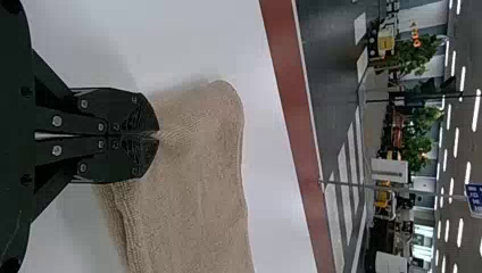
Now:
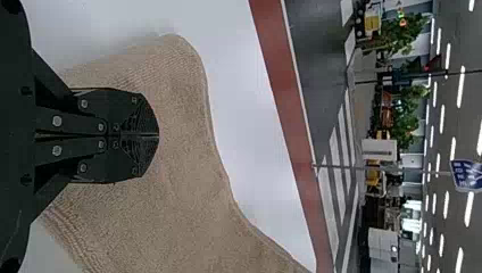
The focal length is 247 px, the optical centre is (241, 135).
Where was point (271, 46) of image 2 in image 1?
[282, 60]
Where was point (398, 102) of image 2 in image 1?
[410, 124]
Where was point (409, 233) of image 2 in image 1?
[420, 261]
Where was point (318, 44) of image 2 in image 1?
[330, 61]
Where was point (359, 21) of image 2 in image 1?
[373, 40]
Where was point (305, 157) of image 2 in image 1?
[312, 172]
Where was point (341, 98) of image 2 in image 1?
[351, 116]
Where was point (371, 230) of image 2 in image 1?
[378, 254]
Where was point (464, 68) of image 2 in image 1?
[479, 91]
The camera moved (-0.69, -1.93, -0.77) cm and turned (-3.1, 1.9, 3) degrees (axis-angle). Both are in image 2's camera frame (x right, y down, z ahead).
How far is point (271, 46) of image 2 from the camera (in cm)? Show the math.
Match in image 1: (282, 60)
Lens distortion: small
Corrected for the turn = (282, 60) rotated by (3.1, -1.9, -3) degrees = (270, 44)
Shift in y = 44 - 46 = -2 px, too small to triangulate
Depth ≈ 241.7 cm
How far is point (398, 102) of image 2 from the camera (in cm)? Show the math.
Match in image 1: (410, 124)
Lens distortion: small
Corrected for the turn = (410, 124) rotated by (3.1, -1.9, -3) degrees = (398, 102)
Shift in x = 398 - 398 = 0 px, too small to triangulate
Depth ≈ 1145.5 cm
